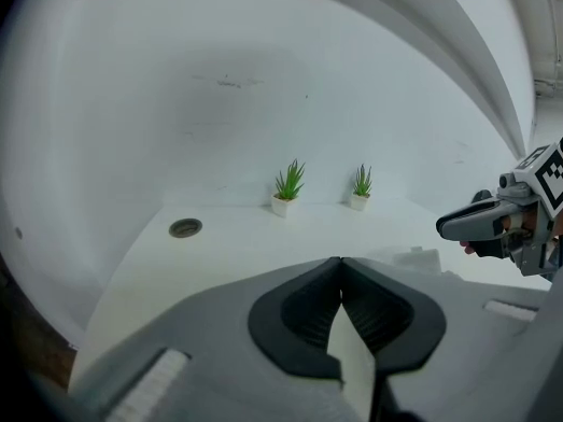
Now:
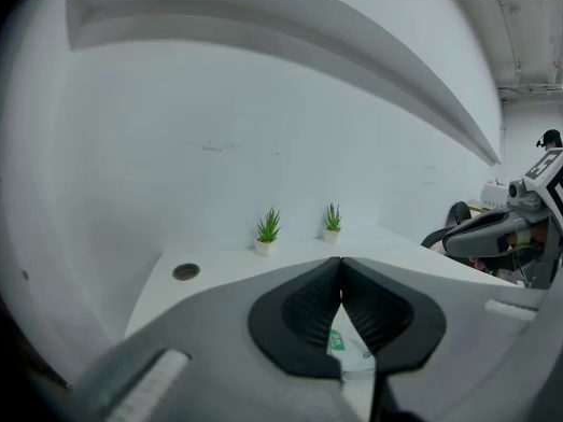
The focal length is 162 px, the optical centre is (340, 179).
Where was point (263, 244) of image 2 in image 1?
[281, 202]
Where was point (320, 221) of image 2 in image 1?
[346, 183]
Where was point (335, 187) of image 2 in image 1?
[368, 147]
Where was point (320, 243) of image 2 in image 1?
[344, 210]
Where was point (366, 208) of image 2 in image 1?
[397, 177]
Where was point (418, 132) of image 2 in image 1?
[458, 103]
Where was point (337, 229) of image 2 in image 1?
[366, 195]
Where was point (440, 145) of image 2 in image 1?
[477, 124]
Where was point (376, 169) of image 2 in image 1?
[412, 134]
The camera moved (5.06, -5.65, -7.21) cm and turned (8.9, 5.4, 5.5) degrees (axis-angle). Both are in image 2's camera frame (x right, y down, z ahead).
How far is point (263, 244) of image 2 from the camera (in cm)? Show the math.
Same point in image 1: (281, 202)
Lens distortion: too large to triangulate
Depth by eye ≈ 40.2 cm
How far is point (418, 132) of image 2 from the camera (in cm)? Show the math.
Same point in image 1: (458, 103)
Lens distortion: too large to triangulate
Depth by eye ≈ 84.6 cm
